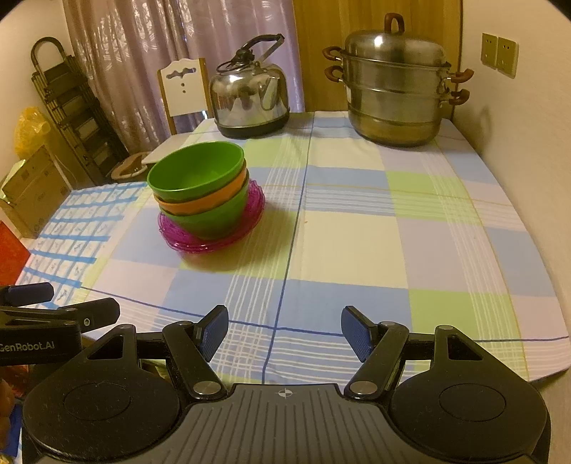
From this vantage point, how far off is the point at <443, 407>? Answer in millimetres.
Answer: 44 mm.
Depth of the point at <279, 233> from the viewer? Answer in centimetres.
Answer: 43.1 cm.
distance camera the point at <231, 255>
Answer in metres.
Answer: 0.408 m.
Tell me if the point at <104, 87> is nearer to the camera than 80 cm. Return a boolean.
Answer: False
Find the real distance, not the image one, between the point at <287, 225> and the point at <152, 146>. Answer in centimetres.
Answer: 198.4 cm.
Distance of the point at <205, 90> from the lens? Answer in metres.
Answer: 1.438 m.
